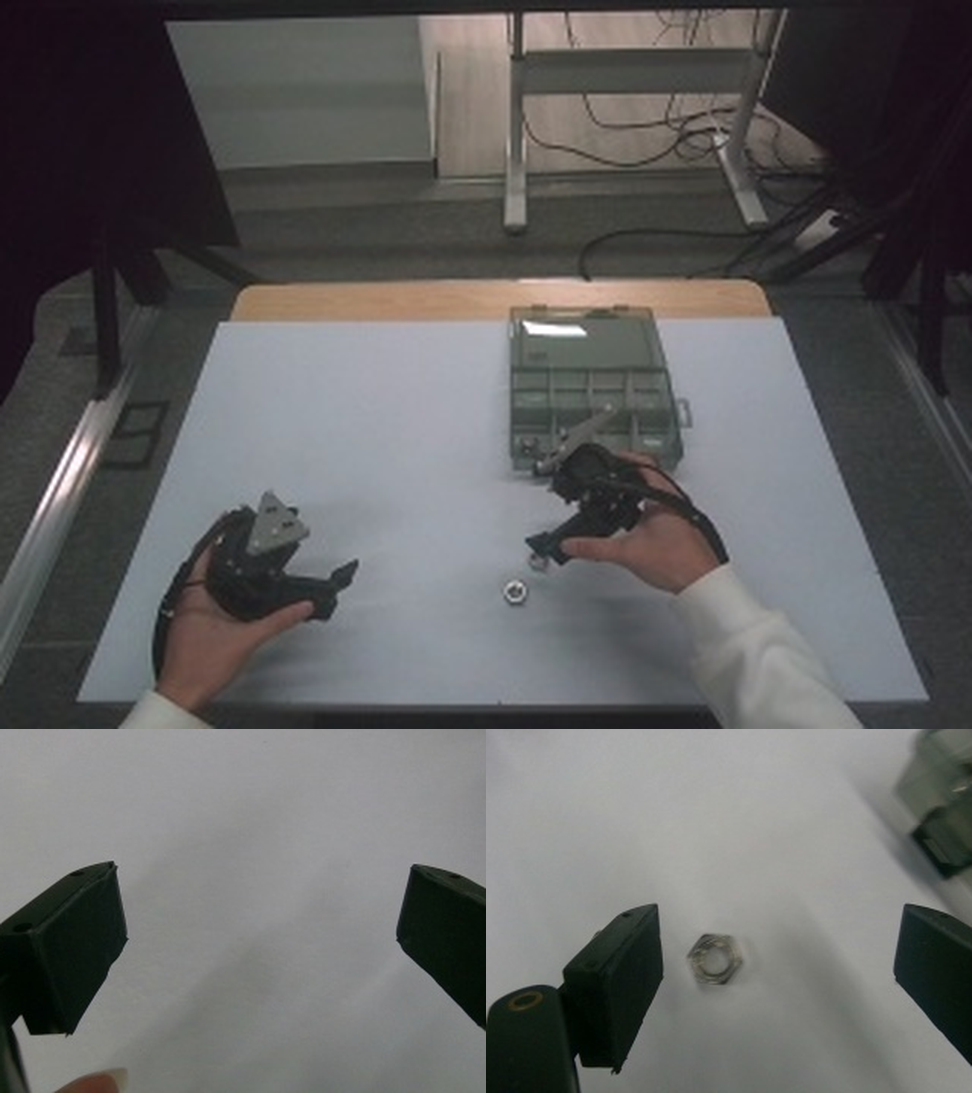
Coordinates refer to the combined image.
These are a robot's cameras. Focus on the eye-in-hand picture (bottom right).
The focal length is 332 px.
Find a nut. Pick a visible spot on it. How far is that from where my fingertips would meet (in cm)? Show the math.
Where the fingertips would meet: at (773, 935), depth ≈ 11.2 cm
Nut: at (715, 957), depth ≈ 14.9 cm
Forward = object depth - fingertip depth = 14.9 - 11.2 = 3.7 cm
Right of the fingertips ≈ -2.3 cm
Down from the fingertips ≈ 1.3 cm
Total distance = sqrt(forward^2 + right^2 + down^2) = sqrt(3.7^2 + (-2.3)^2 + 1.3^2) = 4.5 cm
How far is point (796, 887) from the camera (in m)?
0.153
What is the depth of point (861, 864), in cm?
15.3
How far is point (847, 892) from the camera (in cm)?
15.1
